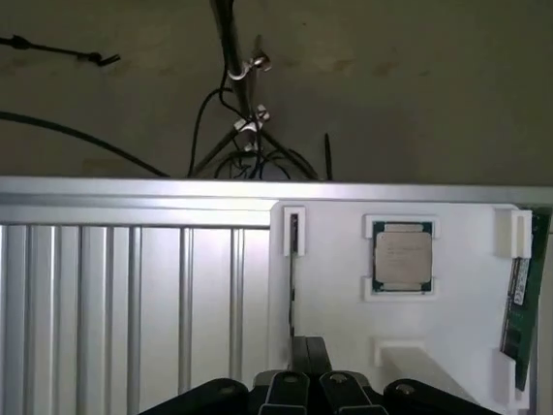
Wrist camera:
Length of the straight line joining the ram seen at (521, 294) and the white parts fixture seen at (337, 290)?

136 mm

Which one is more distant from the lens: the loose processor chip seen at (402, 256) or the point at (495, 89)?

the point at (495, 89)

How far is the point at (452, 318) from the loose processor chip seen at (402, 256)?

68 mm

how far away is the ram seen at (521, 294) from the camera in this shot

280 mm

quick check: the white parts fixture seen at (337, 290) or the point at (291, 167) closer to cam?

the white parts fixture seen at (337, 290)

Taking 3000 mm as the threshold, is the point at (146, 80) beyond it from the camera? Return a boolean.

false

In this image, is the point at (122, 88) over 2000 mm away from the camera? Return a boolean.

false

